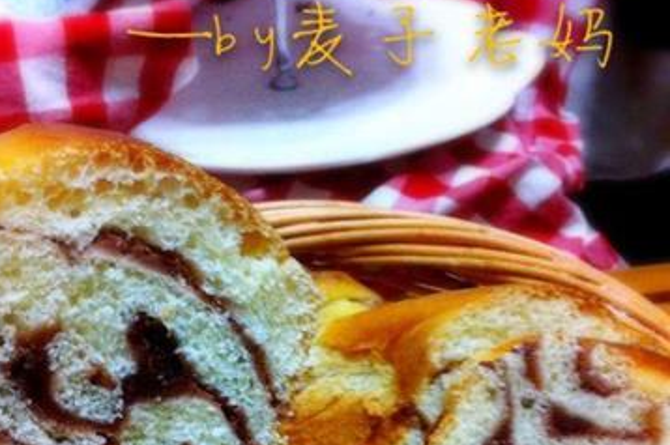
Quick one: depth of the white plate? Measure in centimeters. Format: JSON

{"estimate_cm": 87.1}

